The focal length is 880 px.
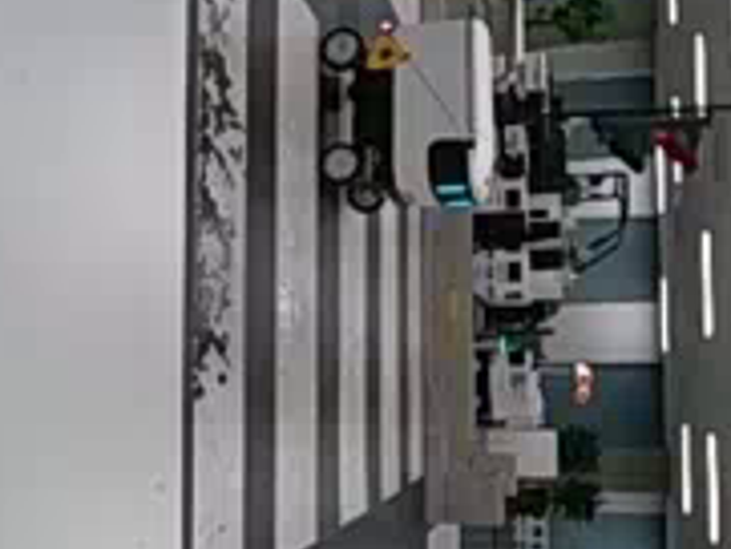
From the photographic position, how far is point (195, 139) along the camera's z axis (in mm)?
2534

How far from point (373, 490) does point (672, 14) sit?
8681 mm

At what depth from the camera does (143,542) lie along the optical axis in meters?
0.54

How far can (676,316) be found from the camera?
11874 millimetres

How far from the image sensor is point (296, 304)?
345.8 centimetres

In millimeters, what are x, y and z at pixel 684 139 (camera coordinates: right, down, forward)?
(2204, -934, 6376)

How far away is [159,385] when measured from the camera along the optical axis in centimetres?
57.4

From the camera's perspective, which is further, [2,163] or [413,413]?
[413,413]

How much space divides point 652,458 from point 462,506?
6.07m

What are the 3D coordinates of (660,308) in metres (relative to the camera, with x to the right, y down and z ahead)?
(3.864, 0.474, 11.957)

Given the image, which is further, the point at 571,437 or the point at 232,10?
the point at 571,437

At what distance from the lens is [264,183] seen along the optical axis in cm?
313.9

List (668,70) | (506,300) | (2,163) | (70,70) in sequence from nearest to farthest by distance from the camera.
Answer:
(2,163) → (70,70) → (506,300) → (668,70)

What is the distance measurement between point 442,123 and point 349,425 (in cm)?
150.6

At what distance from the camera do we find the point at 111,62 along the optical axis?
1.736 feet

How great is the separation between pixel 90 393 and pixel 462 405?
24.136ft

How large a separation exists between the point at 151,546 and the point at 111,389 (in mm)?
117

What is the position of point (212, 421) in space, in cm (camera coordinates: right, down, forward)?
(-46.3, 44.2, 257.8)

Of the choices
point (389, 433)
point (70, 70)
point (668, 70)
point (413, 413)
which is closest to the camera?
point (70, 70)

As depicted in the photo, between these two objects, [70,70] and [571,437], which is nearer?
[70,70]

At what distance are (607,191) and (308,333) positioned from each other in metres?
9.06

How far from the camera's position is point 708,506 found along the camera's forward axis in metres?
10.19

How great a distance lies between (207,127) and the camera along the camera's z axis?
261.7 cm
